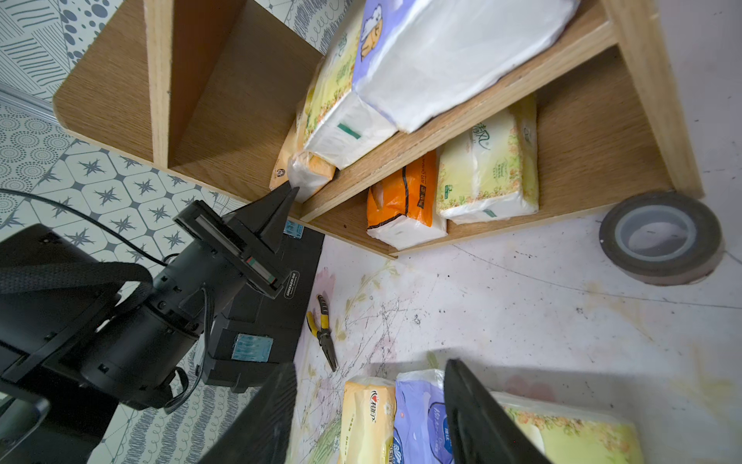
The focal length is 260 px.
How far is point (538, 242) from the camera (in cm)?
25.9
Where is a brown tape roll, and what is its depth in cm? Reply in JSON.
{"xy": [661, 231], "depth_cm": 19.1}
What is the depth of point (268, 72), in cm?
34.5
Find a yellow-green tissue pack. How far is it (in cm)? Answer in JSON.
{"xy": [488, 171], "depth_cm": 25.2}
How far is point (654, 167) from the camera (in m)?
0.19
